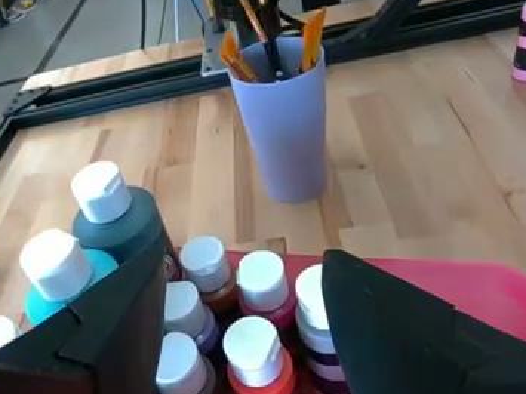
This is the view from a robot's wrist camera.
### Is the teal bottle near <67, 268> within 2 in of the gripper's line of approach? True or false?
False

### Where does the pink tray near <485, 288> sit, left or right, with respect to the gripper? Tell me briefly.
I'm going with right.

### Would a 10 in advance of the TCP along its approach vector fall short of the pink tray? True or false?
False

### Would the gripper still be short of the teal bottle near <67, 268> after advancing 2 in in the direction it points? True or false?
True

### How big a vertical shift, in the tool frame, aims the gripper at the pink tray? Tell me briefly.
Nudge it 3.7 in down.

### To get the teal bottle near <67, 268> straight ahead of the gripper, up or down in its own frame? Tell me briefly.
It's down in the gripper's frame.

